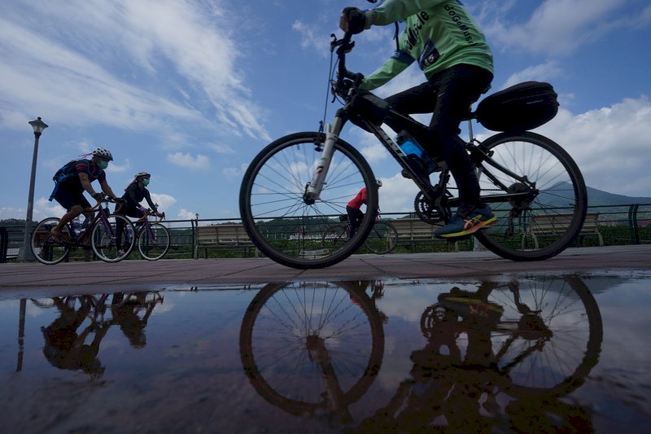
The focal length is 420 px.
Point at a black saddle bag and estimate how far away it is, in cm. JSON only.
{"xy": [518, 107], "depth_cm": 193.7}
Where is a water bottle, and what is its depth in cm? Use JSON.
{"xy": [416, 153], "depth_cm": 206.8}
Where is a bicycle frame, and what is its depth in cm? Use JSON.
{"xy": [393, 147], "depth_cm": 208.2}
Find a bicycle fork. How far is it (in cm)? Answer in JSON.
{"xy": [323, 163], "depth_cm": 203.0}
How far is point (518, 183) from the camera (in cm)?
213.3
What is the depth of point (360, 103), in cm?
202.0
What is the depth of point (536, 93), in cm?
190.8
